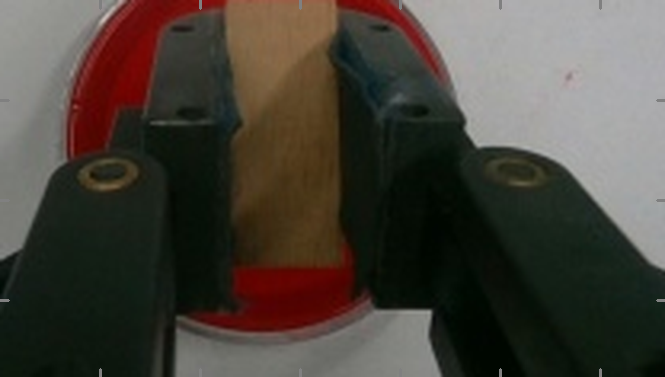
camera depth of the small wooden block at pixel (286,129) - 10.3 centimeters.
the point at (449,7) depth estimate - 15.9 centimeters.
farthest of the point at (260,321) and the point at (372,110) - The point at (260,321).
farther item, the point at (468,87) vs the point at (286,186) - The point at (468,87).
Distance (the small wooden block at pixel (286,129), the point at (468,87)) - 6.8 centimeters.
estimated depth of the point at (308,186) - 10.4 centimeters.
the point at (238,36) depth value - 10.2 centimeters.
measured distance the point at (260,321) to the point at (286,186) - 4.1 centimeters.
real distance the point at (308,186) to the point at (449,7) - 7.5 centimeters.
